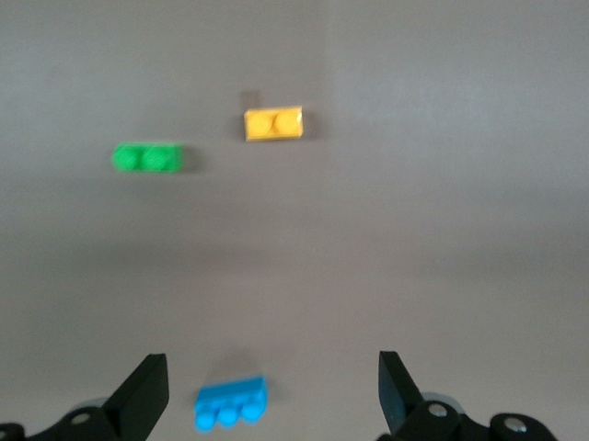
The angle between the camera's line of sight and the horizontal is 78°.
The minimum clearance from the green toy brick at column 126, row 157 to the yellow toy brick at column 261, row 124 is 8.2 cm.
